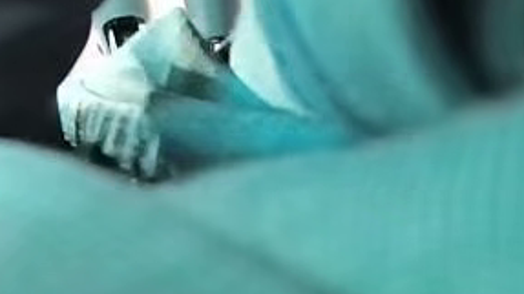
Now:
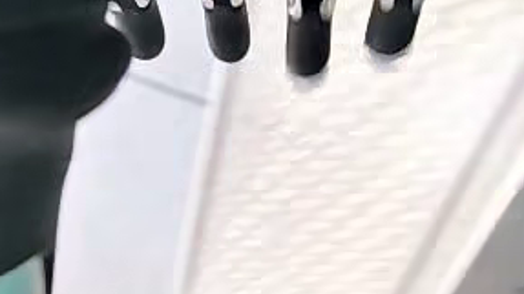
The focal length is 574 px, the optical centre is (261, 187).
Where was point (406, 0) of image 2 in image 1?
moved
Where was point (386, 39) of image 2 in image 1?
moved
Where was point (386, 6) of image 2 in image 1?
moved
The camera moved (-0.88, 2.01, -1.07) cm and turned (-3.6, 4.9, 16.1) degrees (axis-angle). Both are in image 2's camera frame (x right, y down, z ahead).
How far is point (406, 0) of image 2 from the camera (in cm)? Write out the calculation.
In image 1: it moved, so can't triangulate
Depth ≈ 14.7 cm
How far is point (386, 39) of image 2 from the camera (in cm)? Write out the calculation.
In image 1: it moved, so can't triangulate
Depth ≈ 16.2 cm
